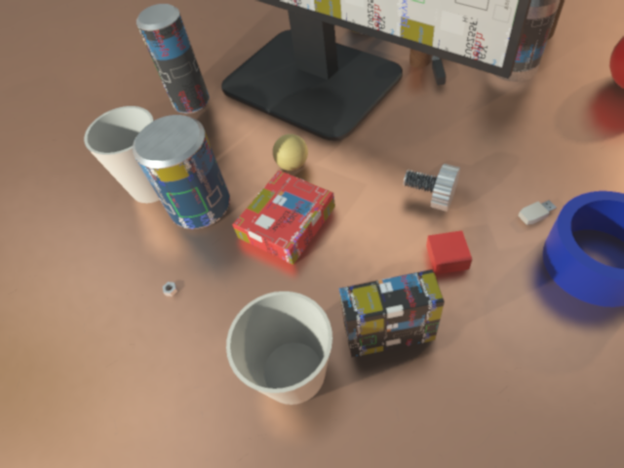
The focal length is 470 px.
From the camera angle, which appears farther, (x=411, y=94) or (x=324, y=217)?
(x=411, y=94)

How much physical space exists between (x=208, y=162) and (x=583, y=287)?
0.377m

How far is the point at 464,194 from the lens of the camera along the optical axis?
1.732 feet

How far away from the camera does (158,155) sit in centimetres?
46.0

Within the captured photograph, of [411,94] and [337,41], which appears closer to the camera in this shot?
[411,94]

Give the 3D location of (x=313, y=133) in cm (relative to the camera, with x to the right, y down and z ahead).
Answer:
(0.2, -12.9, 60.6)

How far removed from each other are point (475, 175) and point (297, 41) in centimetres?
29.7

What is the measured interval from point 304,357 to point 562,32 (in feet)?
1.928

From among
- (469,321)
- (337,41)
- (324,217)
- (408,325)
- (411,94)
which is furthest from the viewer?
(337,41)

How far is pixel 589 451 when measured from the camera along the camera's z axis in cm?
37.0

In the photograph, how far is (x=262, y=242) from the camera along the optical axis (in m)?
0.499

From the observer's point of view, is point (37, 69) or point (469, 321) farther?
point (37, 69)

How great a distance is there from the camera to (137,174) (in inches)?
20.73

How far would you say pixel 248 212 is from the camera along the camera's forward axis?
0.515 m

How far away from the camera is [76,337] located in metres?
0.480

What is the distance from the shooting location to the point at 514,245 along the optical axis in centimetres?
48.4

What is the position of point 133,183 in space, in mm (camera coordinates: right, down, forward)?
(-204, -57, 539)

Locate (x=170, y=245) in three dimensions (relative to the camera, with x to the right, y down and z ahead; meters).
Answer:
(-0.160, 0.013, 0.535)

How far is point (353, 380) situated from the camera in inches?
16.66

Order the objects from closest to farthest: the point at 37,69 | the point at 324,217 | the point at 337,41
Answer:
the point at 324,217
the point at 337,41
the point at 37,69

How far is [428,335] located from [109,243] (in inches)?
14.49

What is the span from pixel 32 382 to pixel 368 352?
1.063 feet

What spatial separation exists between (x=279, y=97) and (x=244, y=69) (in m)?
0.090
